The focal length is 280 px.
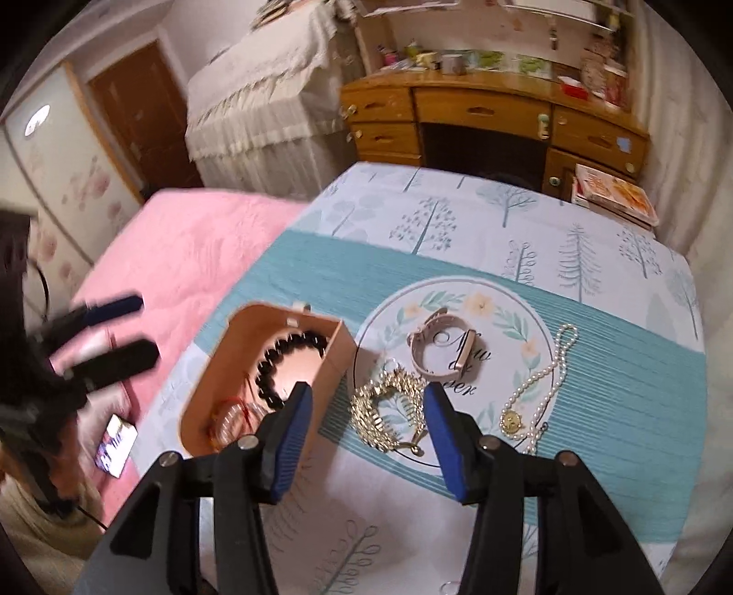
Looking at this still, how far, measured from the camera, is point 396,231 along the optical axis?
0.366 meters

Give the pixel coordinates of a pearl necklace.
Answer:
(541, 389)

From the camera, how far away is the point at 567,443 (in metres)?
0.178

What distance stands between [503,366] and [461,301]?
0.083 m

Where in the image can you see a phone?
(115, 446)

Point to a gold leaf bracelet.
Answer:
(390,412)

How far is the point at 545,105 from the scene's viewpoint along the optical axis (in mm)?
545

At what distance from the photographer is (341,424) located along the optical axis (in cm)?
24.0

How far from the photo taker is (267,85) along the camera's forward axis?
971 millimetres

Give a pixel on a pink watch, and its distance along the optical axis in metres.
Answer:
(442,350), 0.259 metres

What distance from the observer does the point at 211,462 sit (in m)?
0.069

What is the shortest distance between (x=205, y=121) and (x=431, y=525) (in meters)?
2.245

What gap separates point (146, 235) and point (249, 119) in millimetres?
807

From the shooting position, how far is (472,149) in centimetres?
85.4

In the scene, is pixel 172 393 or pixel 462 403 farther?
pixel 172 393

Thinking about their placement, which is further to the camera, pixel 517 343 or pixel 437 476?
pixel 517 343

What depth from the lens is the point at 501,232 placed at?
1.069 feet

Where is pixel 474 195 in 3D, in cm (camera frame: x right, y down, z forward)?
(16.3, -18.4, 37.9)

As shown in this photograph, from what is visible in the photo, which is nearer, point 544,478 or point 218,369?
point 544,478

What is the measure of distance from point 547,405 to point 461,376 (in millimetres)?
88

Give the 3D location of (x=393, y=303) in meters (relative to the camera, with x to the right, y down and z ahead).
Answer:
(0.027, -0.013, 0.302)
